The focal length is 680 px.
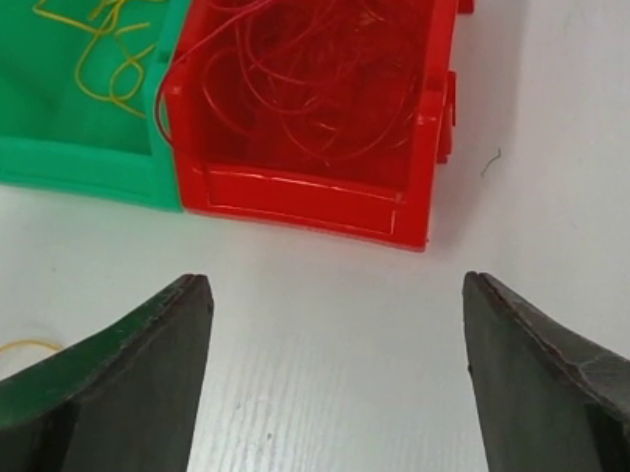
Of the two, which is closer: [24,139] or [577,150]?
[577,150]

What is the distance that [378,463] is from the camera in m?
0.30

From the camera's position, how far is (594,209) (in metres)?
0.31

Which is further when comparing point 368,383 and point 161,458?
point 368,383

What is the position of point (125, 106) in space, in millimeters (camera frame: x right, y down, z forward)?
(-107, -74, 385)

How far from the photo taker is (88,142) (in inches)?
15.21

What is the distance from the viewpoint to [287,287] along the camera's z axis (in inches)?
13.30

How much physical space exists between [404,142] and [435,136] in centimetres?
7.7

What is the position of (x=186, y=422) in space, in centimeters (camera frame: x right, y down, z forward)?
(-2.4, 3.5, 12.8)

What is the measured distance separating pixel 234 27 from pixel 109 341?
237 mm

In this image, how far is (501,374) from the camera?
0.375 feet

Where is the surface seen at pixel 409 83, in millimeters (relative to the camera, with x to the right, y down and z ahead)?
(50, -80, 349)

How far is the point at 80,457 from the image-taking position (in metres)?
0.08

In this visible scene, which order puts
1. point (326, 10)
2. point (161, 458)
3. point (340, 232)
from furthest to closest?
point (326, 10), point (340, 232), point (161, 458)

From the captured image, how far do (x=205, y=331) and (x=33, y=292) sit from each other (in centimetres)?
26.2

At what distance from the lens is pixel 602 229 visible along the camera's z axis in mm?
310

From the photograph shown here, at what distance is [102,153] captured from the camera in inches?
13.09

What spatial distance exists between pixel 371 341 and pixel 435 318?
0.03 meters

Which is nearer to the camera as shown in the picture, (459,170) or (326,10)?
(459,170)

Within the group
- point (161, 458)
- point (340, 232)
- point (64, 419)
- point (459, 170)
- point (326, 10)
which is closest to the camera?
point (64, 419)

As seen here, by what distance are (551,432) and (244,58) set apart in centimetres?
26.5

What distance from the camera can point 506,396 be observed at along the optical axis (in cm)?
11.1

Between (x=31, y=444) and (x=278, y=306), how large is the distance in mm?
270
